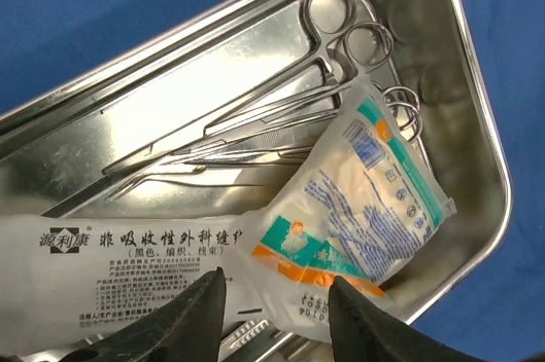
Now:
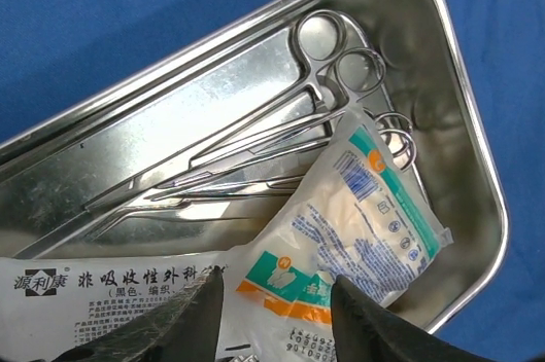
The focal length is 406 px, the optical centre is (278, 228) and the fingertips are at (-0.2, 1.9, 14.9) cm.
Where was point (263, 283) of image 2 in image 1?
[277, 248]
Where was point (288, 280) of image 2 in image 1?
[301, 245]
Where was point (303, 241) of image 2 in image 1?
[315, 206]
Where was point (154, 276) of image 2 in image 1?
[170, 237]
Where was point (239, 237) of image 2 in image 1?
[253, 202]
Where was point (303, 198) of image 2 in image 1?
[314, 165]
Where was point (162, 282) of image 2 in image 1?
[178, 244]
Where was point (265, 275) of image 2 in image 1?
[278, 239]
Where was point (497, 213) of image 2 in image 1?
[500, 185]
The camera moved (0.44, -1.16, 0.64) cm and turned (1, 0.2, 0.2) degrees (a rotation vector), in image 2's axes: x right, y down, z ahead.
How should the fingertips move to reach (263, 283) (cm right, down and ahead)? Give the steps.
Match in image 1: (277, 248)
Lens distortion: small
With the camera's turn undone = (277, 248) rotated by (-1, -0.2, -0.2) degrees = (276, 255)
Shift in y = 255 - 283 = -28 px
Pixels from centre = 255 - 228 = 27 px
Depth = (focal length * move down - pixels from centre * move ahead) / shift = (406 * (-1.16) - 27 * 0.64) / (-28) = (-470.96 - 17.28) / (-28) = -488.24 / (-28) = 17.4 cm
Right of the camera = (x - centre x) * depth / focal length = (263 - 278) * 17.4 / 406 = -0.6 cm
Down from the camera = (y - centre y) * depth / focal length = (283 - 228) * 17.4 / 406 = 2.4 cm
From the fingertips = (right, down, depth) - fingertips = (-0.6, 2.4, 17.4) - (-0.2, 1.9, 14.9) = (-0.4, 0.5, 2.5) cm
Would closing now pinch that exact spot? no
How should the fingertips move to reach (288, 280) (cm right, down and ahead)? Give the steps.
Match in image 1: (301, 245)
Lens distortion: small
With the camera's turn undone = (301, 245) rotated by (-1, -0.2, -0.2) degrees = (300, 252)
Shift in y = 252 - 280 = -28 px
Pixels from centre = 252 - 228 = 24 px
Depth = (focal length * move down - pixels from centre * move ahead) / shift = (406 * (-1.16) - 24 * 0.64) / (-28) = (-470.96 - 15.36) / (-28) = -486.32 / (-28) = 17.4 cm
Right of the camera = (x - centre x) * depth / focal length = (288 - 278) * 17.4 / 406 = 0.4 cm
Down from the camera = (y - centre y) * depth / focal length = (280 - 228) * 17.4 / 406 = 2.2 cm
From the fingertips = (right, down, depth) - fingertips = (0.4, 2.2, 17.4) - (-0.2, 1.9, 14.9) = (0.6, 0.3, 2.5) cm
Would closing now pinch that exact spot? no
